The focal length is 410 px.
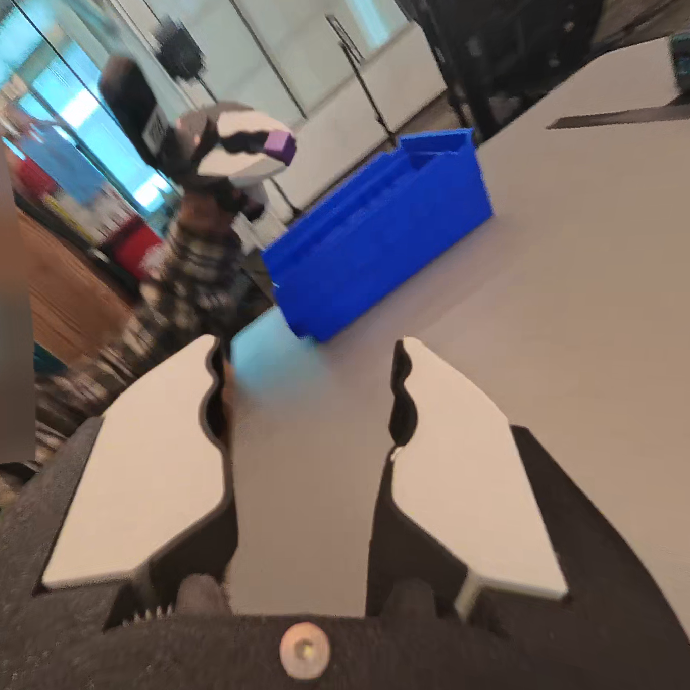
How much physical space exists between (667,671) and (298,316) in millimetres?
466

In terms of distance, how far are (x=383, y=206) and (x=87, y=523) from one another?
454mm

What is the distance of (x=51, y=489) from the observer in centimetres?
6.7

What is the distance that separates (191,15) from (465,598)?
17.917 ft

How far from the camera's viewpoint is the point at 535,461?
8.4cm

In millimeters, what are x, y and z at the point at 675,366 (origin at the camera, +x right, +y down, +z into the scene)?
(191, 15, 258)

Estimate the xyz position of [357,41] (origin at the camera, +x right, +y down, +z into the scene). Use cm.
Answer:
(9.4, -320.4, 460.5)

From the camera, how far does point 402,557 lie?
70 millimetres

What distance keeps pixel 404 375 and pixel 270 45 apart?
536.1 cm

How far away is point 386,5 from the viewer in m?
4.527

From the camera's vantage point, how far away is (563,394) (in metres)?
0.284

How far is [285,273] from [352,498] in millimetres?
444

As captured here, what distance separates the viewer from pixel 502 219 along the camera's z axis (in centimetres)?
50.5

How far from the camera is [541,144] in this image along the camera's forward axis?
1.948ft

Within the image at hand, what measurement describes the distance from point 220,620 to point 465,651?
0.030 meters

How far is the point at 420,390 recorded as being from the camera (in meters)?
0.103

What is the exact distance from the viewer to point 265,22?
4.320 m

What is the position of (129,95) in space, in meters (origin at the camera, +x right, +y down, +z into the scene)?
(-0.194, -0.220, 0.360)
